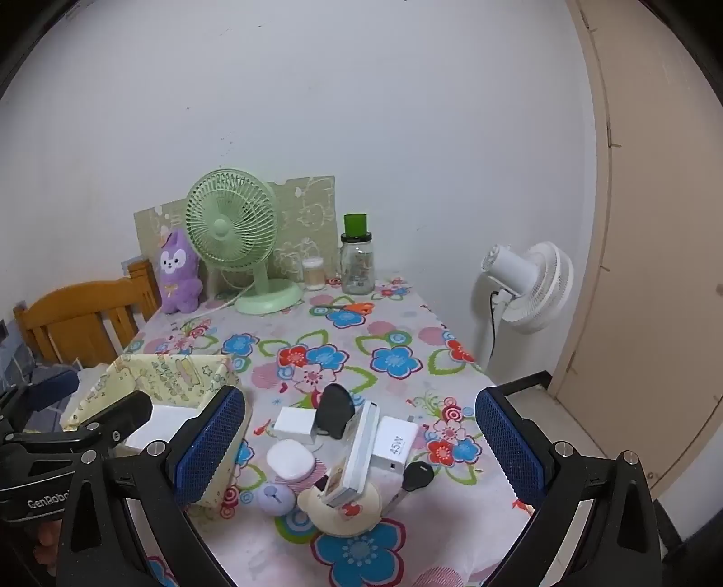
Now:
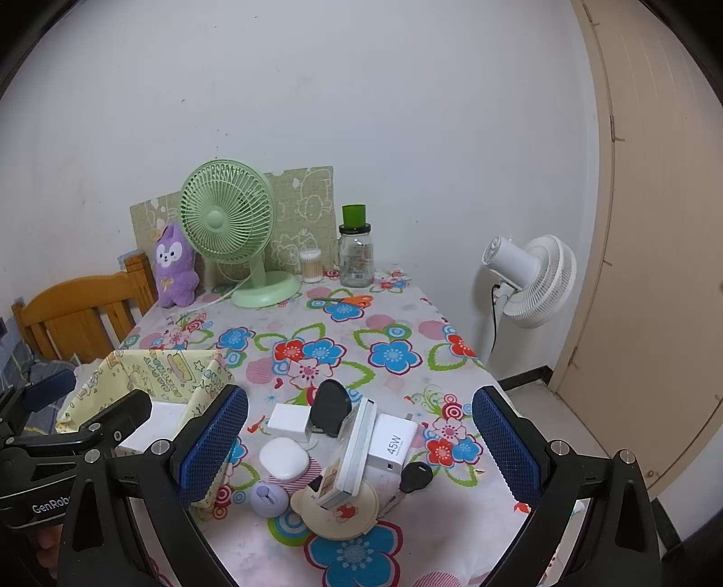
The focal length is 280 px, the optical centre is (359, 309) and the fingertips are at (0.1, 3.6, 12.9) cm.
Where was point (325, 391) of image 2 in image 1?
[329, 395]
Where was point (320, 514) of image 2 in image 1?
[326, 512]
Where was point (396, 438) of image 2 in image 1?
[398, 439]
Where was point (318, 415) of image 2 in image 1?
[323, 418]
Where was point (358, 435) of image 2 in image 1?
[362, 436]
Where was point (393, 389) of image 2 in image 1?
[395, 393]
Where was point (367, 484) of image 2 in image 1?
[371, 483]
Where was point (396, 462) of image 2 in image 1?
[398, 462]
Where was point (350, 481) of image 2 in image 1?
[355, 479]
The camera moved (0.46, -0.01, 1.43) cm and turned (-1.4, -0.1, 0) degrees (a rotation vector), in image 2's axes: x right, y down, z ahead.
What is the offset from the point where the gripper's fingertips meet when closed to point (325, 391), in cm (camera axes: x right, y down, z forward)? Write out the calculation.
Same point in image 1: (329, 395)
Lens distortion: small
Corrected for the turn = (329, 395) rotated by (1.4, 0.1, 0) degrees = (330, 388)
Disparity in x = 330 - 325 = 5 px, too small to triangulate
Depth by eye ≈ 31.4 cm
Right of the camera ≈ -4.0 cm
Down from the camera ≈ 9.6 cm
Offset = (right, down, depth) - fingertips = (-4.0, 9.6, 31.4) - (0.1, 3.6, 12.9) = (-4.1, 6.0, 18.5) cm
Is that point where the fingertips would close? no
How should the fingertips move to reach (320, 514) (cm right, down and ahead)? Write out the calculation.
Same point in image 1: (326, 512)
Lens distortion: too large to triangulate
Depth by eye ≈ 20.4 cm
Right of the camera ≈ -3.6 cm
Down from the camera ≈ 19.0 cm
Offset = (right, down, depth) - fingertips = (-3.6, 19.0, 20.4) - (0.1, 3.6, 12.9) = (-3.7, 15.4, 7.5) cm
Is that point where the fingertips would close? no
